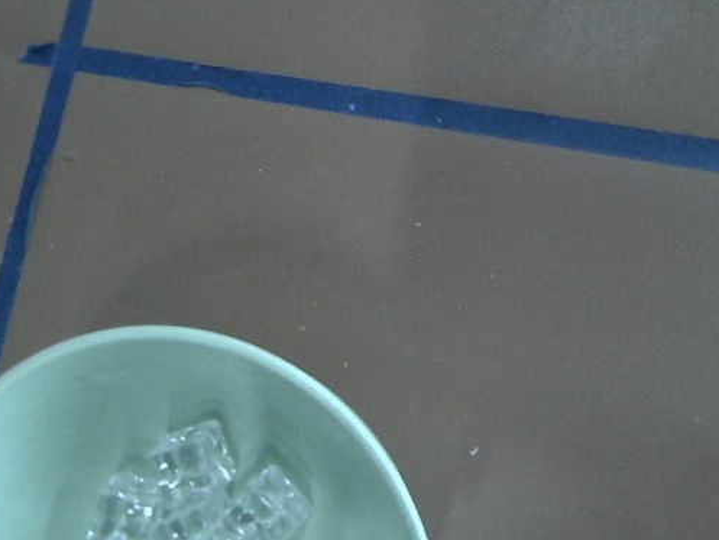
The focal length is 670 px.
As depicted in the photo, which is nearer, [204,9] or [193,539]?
[193,539]

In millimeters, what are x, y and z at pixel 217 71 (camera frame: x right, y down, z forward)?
(-51, -71, 239)

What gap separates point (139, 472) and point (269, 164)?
0.107 m

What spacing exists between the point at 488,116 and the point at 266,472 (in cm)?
13.2

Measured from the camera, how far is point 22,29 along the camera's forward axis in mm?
258

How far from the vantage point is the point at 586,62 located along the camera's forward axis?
21.3 centimetres

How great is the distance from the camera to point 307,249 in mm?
226

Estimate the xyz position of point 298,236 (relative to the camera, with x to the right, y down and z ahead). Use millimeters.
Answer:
(-21, -11, 227)

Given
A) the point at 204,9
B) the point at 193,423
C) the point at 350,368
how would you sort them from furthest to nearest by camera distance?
the point at 204,9 → the point at 350,368 → the point at 193,423

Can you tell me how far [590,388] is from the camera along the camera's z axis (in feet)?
0.667

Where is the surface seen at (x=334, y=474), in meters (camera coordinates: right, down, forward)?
(-0.007, 0.061, 0.200)

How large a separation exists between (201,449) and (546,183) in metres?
0.134

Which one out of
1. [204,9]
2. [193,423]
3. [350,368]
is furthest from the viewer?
[204,9]

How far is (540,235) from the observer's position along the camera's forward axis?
211 mm

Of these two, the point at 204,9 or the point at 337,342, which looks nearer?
the point at 337,342

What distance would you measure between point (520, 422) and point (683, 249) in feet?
0.238

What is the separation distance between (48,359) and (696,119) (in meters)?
0.202

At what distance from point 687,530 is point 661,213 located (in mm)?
94

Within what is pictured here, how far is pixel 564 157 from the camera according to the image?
0.693ft

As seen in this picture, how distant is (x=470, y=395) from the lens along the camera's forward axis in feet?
0.691

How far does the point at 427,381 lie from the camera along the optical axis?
214mm

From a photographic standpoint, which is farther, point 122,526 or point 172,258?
point 172,258

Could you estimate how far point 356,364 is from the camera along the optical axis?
0.718 feet
